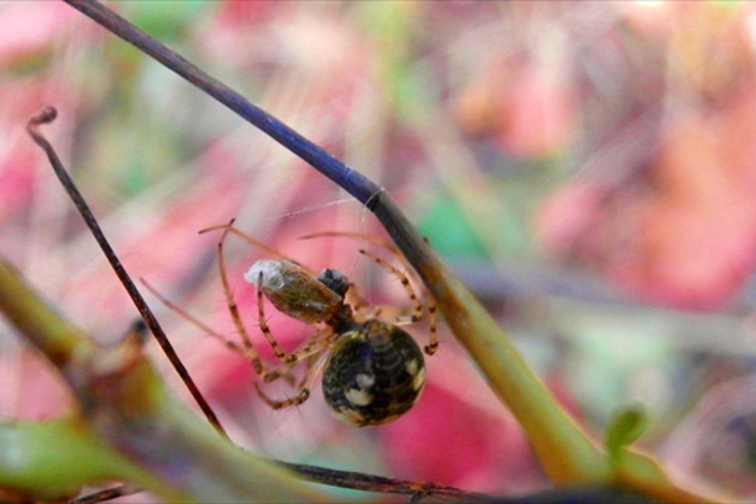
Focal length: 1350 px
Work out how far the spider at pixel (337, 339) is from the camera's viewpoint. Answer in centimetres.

8.0

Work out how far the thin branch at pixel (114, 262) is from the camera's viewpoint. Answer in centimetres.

5.8

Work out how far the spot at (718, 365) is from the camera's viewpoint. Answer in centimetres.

9.9

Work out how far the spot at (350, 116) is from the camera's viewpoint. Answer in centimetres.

11.0

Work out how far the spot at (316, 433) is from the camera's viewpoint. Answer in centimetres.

9.7

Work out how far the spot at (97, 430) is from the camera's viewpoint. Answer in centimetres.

4.9

